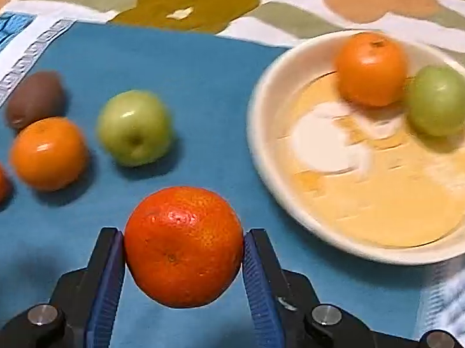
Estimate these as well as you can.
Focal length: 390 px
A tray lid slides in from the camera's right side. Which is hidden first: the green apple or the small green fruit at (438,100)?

The small green fruit.

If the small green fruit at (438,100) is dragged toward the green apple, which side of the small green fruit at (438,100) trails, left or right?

Right.

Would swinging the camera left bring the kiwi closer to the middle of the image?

Yes.

